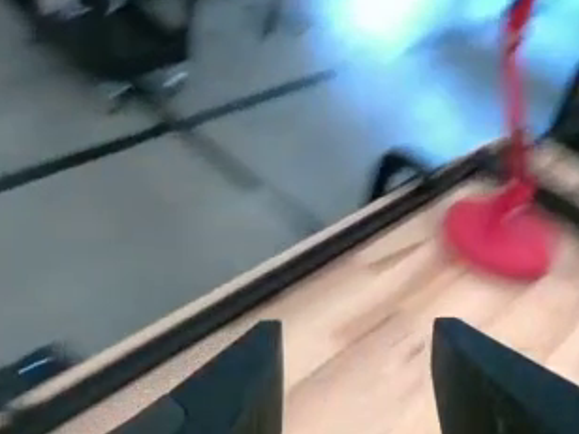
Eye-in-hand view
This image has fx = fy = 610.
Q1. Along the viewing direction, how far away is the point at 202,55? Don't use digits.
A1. three thousand twenty-two millimetres

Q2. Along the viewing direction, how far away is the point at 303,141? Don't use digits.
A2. two thousand five hundred fifty-two millimetres

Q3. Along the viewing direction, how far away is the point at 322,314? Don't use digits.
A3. six hundred fifty-five millimetres

